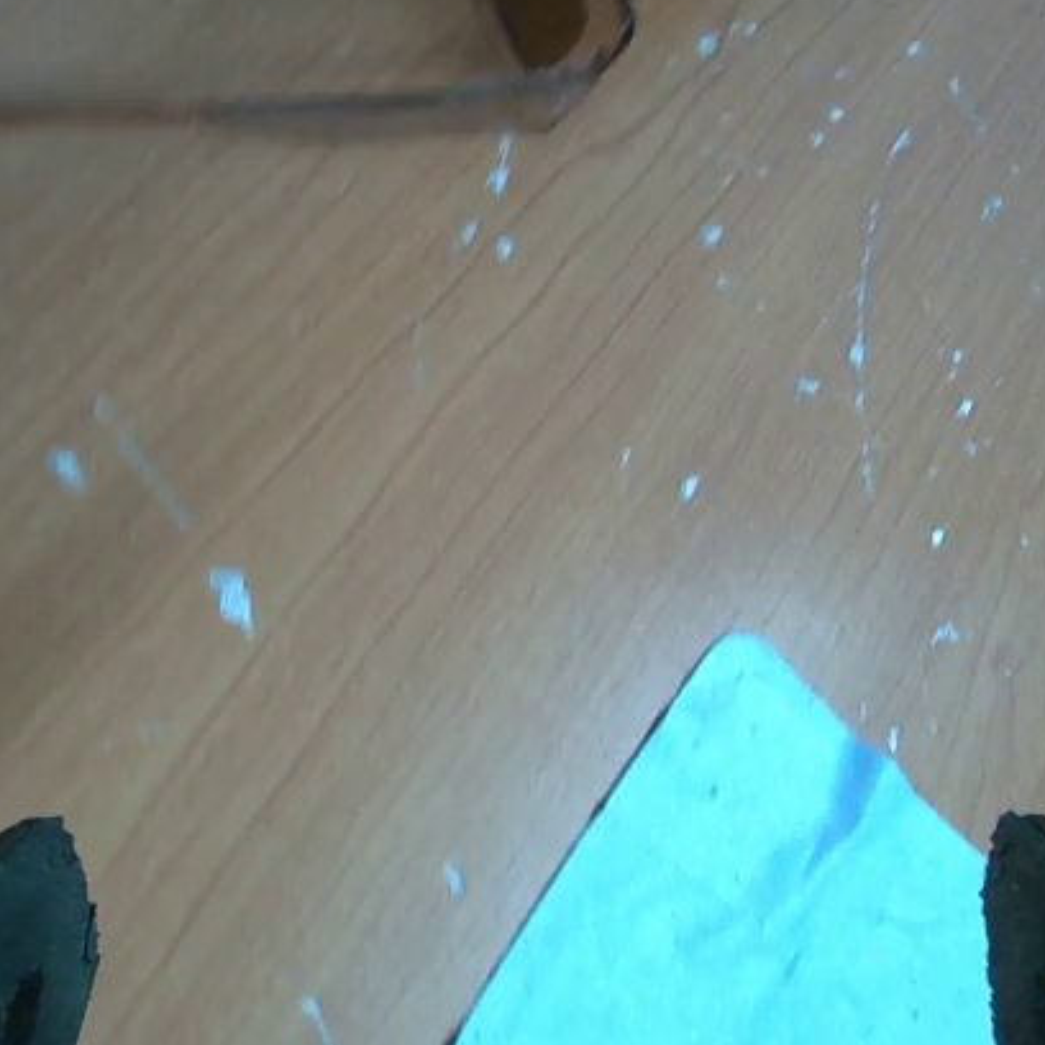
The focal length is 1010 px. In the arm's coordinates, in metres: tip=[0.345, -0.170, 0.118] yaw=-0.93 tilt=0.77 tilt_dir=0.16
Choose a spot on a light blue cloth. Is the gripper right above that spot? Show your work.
Light blue cloth: at (751, 948)
Going straight down, the gripper lands at: (305, 816)
Offset right in the image: about 0.103 m
Offset up in the image: about -0.033 m
Image right, in the arm's axes = (cos(yaw), sin(yaw)) = (cos(-0.93), sin(-0.93)) = (0.598, -0.802)
Image up, in the arm's axes = (-sin(yaw), cos(yaw)) = (0.802, 0.598)
Move = offset right * image right + offset up * image up = 0.103 * (0.598, -0.802) + (-0.033) * (0.802, 0.598) = (0.035, -0.102) m
Goal = tip + move = (0.345, -0.170) + (0.035, -0.102) = (0.380, -0.272) m
Distance to move = sqrt(0.035^2 + (-0.102)^2) = 0.108 m
Lined up (within 0.02 m)? 0.108 >= 0.02, so no
